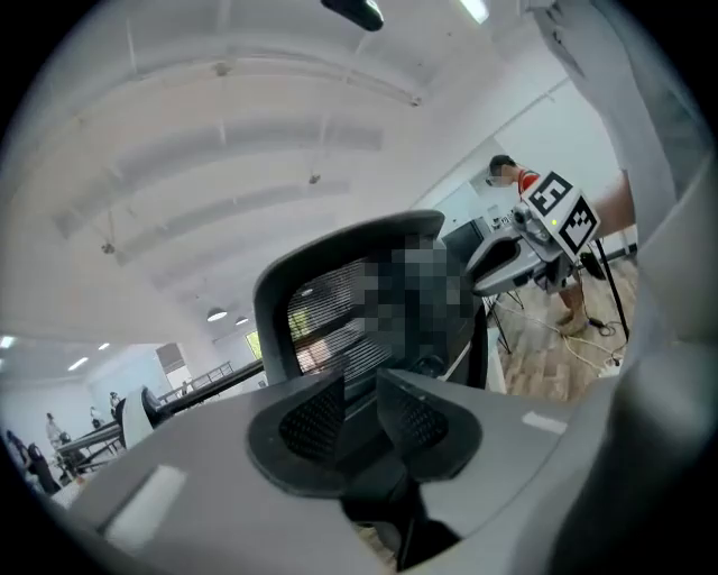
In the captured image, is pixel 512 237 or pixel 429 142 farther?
pixel 429 142

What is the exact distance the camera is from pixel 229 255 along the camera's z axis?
137.67 inches

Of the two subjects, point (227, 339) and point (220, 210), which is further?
point (227, 339)

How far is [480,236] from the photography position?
1.290m

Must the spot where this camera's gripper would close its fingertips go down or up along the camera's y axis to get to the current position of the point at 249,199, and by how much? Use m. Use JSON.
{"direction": "up", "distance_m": 1.700}

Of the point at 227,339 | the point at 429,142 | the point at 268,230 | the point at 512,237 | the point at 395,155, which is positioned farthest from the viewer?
the point at 227,339

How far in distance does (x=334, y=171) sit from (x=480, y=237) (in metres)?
3.001

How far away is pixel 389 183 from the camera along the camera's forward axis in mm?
3692

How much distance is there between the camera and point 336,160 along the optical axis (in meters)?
2.726

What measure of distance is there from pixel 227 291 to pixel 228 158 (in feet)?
12.569

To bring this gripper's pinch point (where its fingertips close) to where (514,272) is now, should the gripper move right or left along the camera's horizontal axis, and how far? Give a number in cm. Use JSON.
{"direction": "right", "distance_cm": 18.8}

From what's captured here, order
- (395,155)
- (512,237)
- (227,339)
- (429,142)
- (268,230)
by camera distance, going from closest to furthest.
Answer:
(512,237) → (429,142) → (395,155) → (268,230) → (227,339)

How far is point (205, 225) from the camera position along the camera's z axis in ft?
8.121

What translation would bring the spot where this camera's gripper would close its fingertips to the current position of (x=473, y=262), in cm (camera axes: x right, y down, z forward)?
(17.0, -9.2, 12.1)

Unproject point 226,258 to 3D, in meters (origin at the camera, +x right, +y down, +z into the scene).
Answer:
(-3.265, -0.704, 3.504)

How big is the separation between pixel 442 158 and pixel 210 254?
5.231m

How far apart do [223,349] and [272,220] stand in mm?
4764

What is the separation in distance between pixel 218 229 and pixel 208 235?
249 mm

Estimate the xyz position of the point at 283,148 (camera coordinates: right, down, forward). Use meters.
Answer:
(-1.155, -2.123, 2.026)

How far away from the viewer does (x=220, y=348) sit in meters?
4.702

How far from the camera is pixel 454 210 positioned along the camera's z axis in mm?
3820

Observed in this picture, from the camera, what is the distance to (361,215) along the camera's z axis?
4.722 metres

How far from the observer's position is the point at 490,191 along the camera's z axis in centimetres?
321.7

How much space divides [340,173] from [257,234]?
232.4 centimetres

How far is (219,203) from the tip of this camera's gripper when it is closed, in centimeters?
363.6

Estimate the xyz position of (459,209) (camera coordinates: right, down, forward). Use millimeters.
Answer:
(2580, -2006, 3744)
